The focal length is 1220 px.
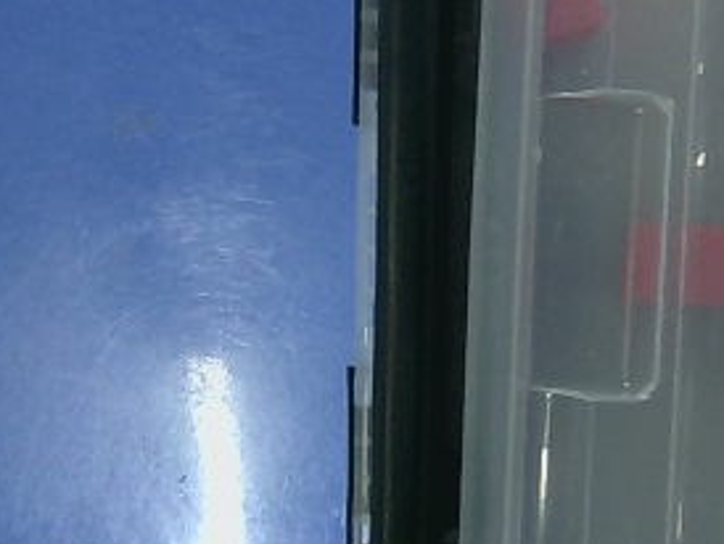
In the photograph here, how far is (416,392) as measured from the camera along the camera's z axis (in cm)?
33.4

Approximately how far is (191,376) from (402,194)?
206 mm

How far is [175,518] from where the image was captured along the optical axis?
514 mm

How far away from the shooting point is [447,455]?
33.4cm

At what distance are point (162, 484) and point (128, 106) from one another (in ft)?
0.51

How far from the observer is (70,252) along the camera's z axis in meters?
0.52

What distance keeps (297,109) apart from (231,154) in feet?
0.11

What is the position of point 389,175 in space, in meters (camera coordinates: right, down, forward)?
(0.008, -0.026, 0.335)

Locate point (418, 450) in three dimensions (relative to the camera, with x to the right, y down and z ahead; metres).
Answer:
(0.015, 0.049, 0.333)

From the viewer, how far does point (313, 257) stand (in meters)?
0.51

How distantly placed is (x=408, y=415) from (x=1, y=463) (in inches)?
9.81

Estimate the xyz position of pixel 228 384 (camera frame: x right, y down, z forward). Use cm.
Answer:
(-5.4, 4.7, 51.1)

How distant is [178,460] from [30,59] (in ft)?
0.57

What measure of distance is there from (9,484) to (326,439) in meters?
0.13

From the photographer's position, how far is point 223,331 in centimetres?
51.2

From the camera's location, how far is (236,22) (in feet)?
1.68

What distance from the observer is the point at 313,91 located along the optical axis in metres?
0.51

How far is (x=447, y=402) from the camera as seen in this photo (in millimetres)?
335
